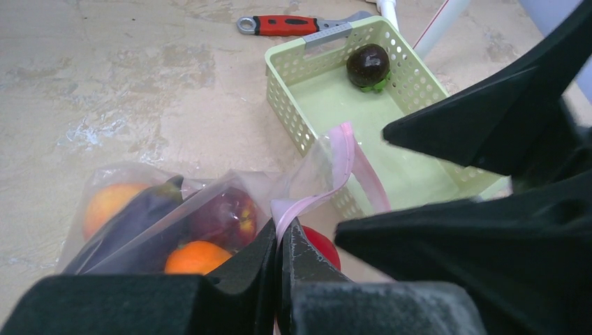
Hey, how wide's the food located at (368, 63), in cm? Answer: 6.4 cm
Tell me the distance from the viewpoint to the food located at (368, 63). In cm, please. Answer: 43.6 cm
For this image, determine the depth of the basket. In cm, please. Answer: 45.9 cm
